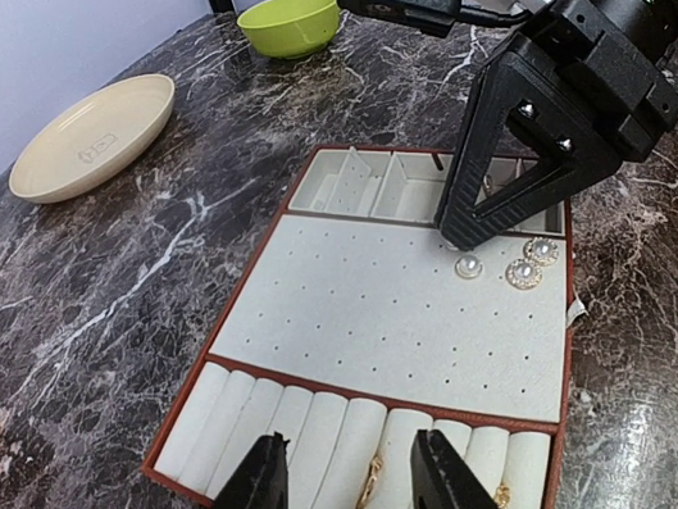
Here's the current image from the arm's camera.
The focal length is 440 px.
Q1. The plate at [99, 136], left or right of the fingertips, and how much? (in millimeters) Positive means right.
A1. -261

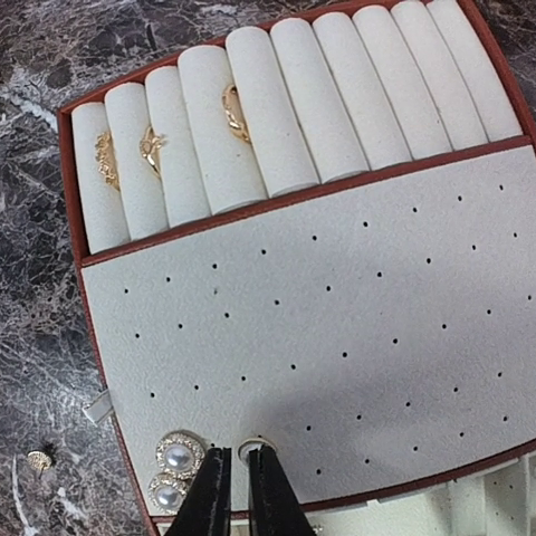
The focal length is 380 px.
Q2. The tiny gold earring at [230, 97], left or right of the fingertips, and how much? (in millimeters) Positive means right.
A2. -3

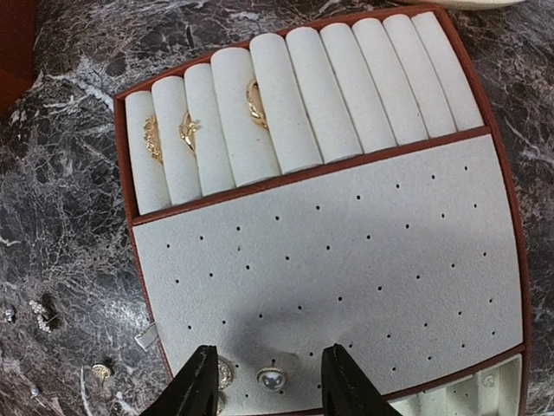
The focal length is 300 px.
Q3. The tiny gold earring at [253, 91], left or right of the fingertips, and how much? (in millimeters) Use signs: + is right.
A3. -7

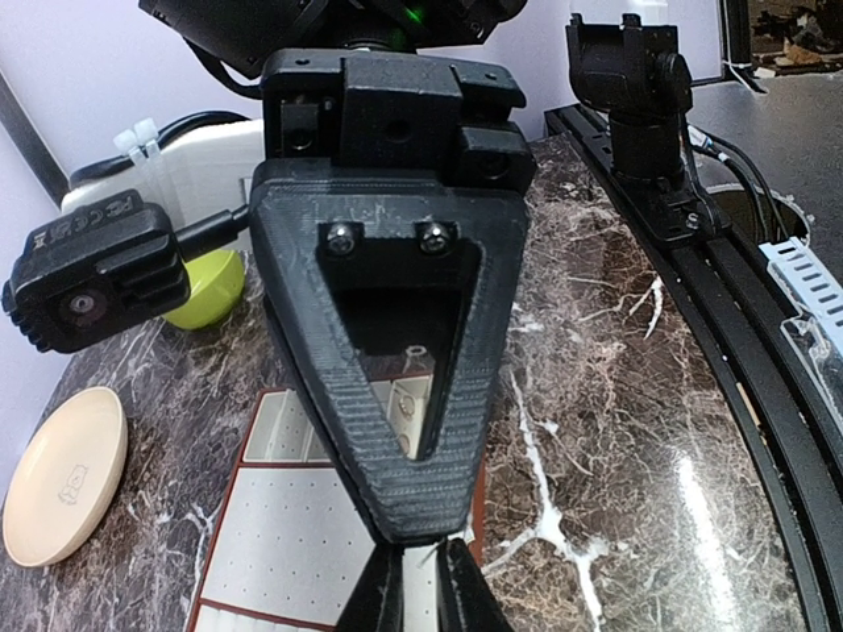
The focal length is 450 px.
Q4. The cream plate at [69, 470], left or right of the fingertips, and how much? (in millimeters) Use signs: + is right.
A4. -343

